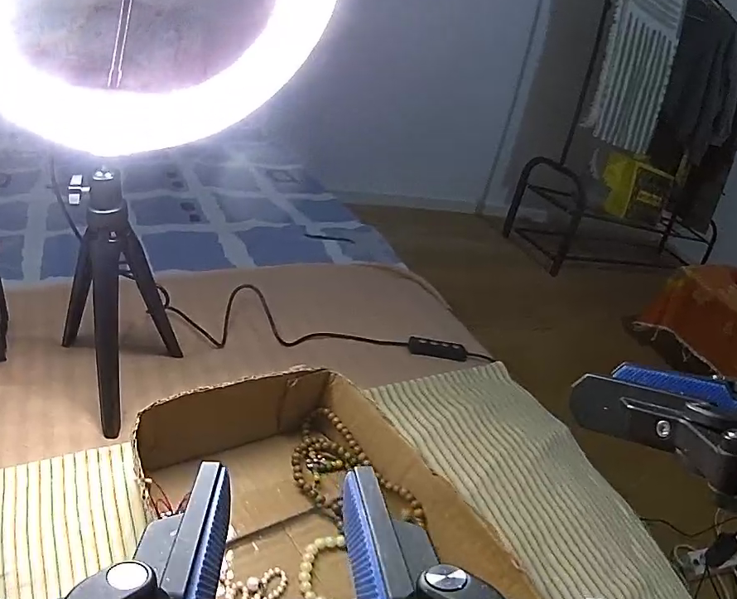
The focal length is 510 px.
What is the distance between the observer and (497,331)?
140.8 centimetres

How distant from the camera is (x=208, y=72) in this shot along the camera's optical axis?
0.29m

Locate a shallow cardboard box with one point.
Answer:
[456,499]

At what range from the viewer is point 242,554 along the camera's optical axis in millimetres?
295

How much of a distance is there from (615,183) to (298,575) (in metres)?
2.19

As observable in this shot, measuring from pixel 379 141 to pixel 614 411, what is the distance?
1868 millimetres

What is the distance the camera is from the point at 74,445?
33.9 cm

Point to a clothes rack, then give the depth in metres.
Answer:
[598,65], 1.690 metres

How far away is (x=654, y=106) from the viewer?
1862 millimetres

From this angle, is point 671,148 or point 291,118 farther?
point 671,148

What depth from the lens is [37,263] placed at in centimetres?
55.5

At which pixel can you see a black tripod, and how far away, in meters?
[111, 324], 0.353 meters

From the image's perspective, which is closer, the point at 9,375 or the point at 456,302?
the point at 9,375

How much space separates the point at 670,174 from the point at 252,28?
7.893ft

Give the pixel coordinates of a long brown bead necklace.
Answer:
[324,456]

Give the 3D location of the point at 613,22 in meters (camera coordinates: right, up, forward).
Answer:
(0.960, 1.046, 1.564)

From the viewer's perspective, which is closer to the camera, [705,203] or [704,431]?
[704,431]

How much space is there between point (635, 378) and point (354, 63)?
1.75 m

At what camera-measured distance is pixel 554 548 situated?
0.37m

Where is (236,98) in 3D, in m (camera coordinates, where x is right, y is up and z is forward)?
(-0.080, 0.131, 0.304)

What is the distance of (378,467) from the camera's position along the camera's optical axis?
36.8 centimetres
